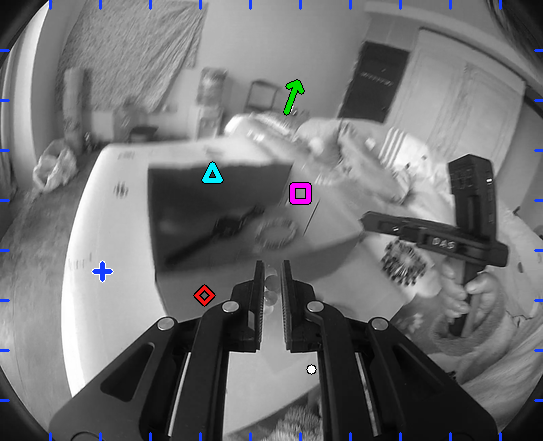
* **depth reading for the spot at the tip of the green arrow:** 2179 millimetres
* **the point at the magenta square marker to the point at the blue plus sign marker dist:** 420 millimetres
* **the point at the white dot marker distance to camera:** 233 millimetres
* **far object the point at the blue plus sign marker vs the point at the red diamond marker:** the point at the blue plus sign marker
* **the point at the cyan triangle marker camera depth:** 386 millimetres
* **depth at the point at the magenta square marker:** 457 millimetres
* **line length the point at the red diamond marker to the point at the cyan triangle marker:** 249 millimetres
